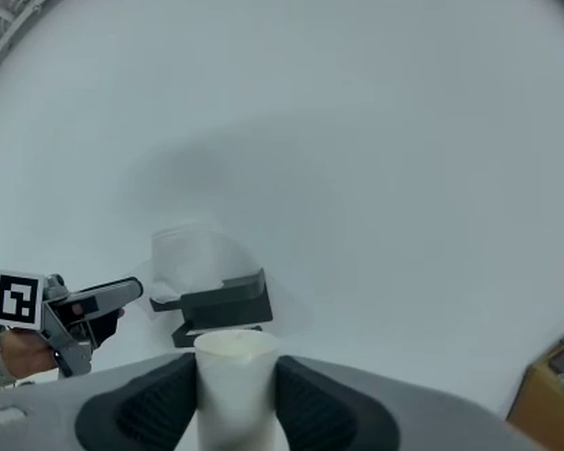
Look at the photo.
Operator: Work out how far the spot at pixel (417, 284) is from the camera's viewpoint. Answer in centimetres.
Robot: 35.0
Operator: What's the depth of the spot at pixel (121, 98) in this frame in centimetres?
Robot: 33.2
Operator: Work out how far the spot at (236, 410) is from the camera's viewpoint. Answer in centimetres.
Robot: 7.9
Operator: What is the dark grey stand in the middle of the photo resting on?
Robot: It is resting on a plain white surface.
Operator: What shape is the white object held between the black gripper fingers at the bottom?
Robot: It is roughly cylindrical, with a round end.
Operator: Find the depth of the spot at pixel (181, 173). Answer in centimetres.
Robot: 33.4
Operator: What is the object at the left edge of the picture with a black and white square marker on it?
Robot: It is another gripper, with a person's hand at it.
